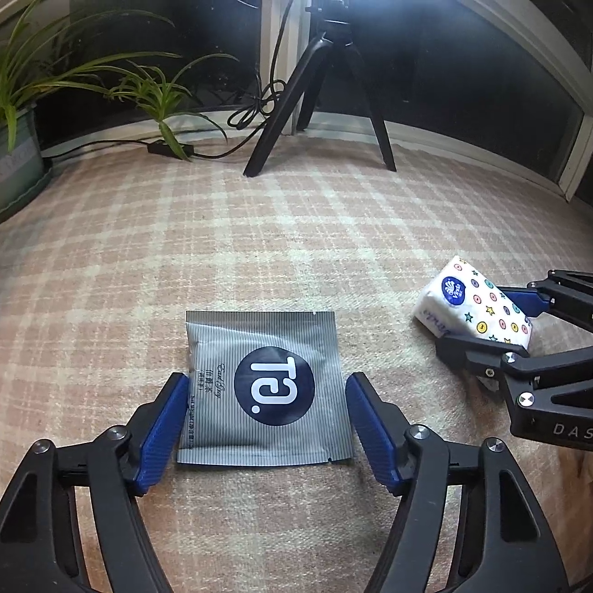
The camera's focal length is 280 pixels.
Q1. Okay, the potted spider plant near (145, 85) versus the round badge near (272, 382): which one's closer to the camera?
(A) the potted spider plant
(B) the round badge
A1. (B) the round badge

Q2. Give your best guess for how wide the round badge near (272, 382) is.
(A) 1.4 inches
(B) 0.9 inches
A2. (A) 1.4 inches

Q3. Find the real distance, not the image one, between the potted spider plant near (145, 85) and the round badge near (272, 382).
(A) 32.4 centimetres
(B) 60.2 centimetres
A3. (A) 32.4 centimetres

